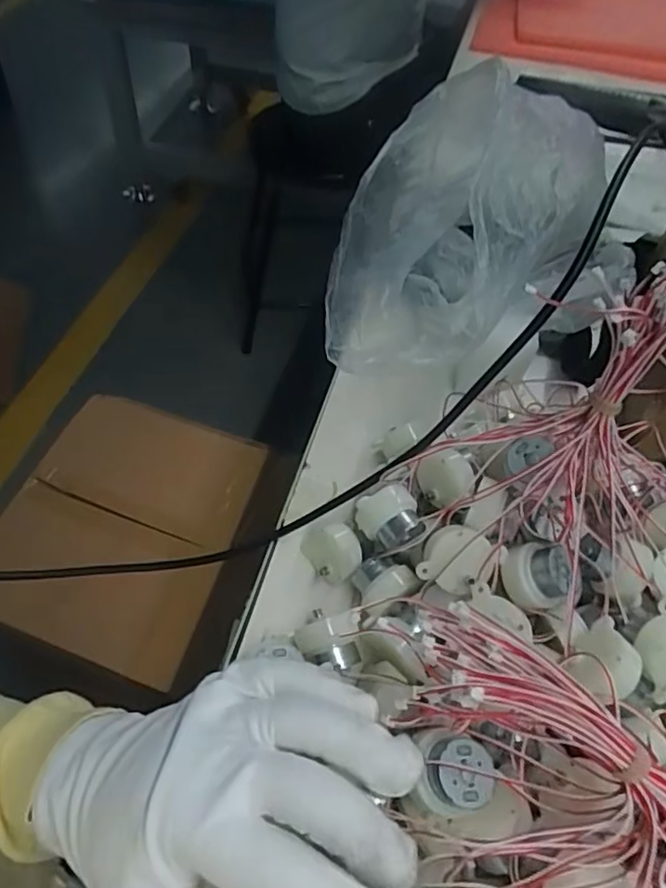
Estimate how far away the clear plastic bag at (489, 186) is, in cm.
40.3
